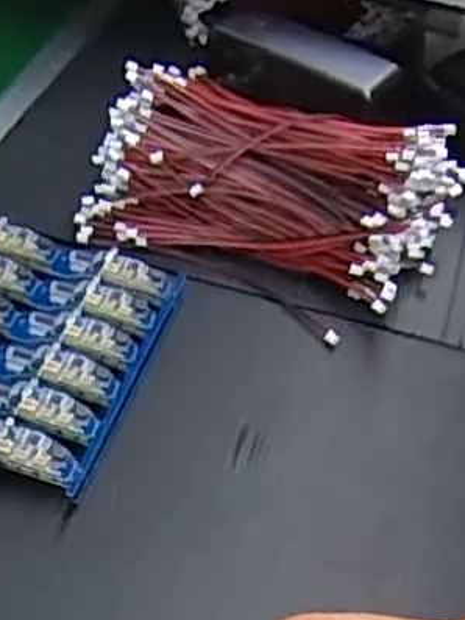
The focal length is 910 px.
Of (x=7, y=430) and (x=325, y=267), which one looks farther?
(x=325, y=267)

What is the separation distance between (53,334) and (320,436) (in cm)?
14.3

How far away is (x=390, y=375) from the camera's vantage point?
19.37 inches

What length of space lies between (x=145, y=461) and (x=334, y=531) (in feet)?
0.312

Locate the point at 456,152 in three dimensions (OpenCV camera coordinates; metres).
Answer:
(0.148, -0.101, 0.619)

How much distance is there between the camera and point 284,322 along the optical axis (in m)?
0.514

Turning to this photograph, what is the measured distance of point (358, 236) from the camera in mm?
527

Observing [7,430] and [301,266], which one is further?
[301,266]

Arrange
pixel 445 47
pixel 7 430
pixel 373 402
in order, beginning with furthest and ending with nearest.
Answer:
pixel 445 47, pixel 373 402, pixel 7 430

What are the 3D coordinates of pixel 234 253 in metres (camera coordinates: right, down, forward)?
(0.001, -0.031, 0.544)

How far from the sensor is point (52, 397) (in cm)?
42.8

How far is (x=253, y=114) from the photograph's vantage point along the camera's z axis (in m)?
0.569

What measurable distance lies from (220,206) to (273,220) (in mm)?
32

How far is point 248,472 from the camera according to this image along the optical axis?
434mm

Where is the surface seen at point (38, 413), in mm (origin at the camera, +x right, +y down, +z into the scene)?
(-90, 48, 421)

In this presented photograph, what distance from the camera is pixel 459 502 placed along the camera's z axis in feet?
1.425

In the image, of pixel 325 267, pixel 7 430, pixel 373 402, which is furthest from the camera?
pixel 325 267

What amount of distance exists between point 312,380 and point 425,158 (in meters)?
0.153

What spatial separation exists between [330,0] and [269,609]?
45.5cm

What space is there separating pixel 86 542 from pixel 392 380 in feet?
0.625

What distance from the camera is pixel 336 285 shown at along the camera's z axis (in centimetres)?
52.8

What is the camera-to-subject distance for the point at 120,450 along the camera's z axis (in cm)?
42.4

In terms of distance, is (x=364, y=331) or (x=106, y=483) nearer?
(x=106, y=483)
